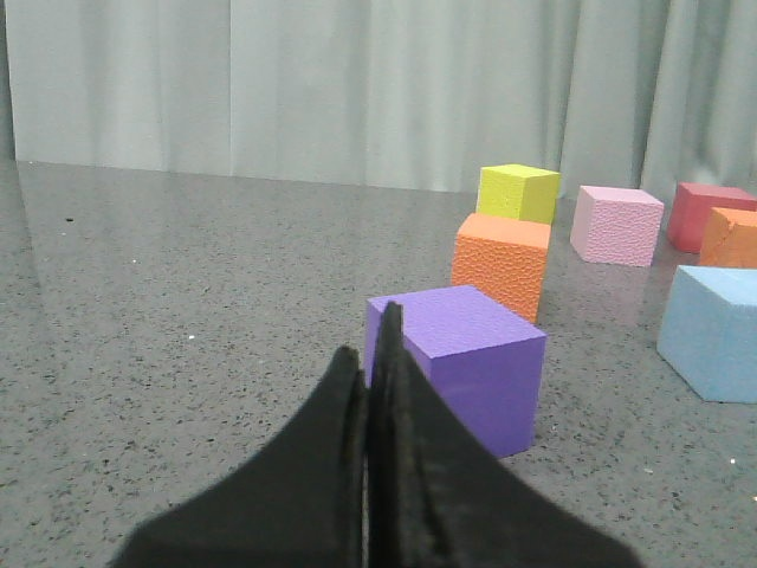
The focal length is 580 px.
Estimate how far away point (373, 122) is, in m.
0.763
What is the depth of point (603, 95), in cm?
72.9
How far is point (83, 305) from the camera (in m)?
0.385
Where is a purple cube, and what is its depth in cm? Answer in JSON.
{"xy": [479, 354], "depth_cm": 23.7}
